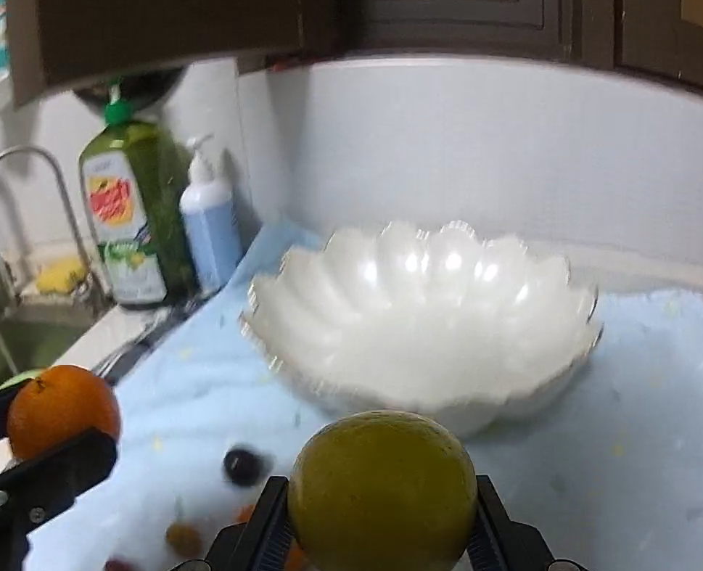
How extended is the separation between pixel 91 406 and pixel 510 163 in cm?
42.6

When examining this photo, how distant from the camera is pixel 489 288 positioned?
423mm

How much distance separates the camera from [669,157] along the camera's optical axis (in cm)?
36.8

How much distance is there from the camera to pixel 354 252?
18.19 inches

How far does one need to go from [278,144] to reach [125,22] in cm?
25.9

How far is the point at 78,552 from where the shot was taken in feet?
0.70

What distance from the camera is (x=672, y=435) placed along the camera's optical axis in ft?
0.86

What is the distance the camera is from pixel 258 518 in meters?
0.09

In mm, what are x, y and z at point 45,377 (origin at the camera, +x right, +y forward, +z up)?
(-104, 124, -26)

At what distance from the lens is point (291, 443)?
29.9 centimetres

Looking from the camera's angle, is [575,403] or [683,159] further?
[683,159]

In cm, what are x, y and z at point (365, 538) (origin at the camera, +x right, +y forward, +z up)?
(0.2, 8.3, -5.2)

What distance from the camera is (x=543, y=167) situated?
1.381 feet

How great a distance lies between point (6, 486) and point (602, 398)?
1.210 feet

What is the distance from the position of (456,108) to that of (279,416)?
33.3 centimetres

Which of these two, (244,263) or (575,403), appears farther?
(244,263)

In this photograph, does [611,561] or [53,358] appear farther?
[53,358]

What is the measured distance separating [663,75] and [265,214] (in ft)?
1.64

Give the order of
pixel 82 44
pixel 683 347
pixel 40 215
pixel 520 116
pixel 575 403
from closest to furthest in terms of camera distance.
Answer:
pixel 82 44, pixel 575 403, pixel 683 347, pixel 520 116, pixel 40 215

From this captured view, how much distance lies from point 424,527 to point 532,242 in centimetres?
43.3

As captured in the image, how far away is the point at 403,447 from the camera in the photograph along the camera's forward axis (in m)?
0.09

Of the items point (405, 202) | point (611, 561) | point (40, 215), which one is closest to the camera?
point (611, 561)

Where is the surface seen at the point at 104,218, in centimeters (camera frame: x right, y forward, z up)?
(-27.6, 44.5, 8.5)
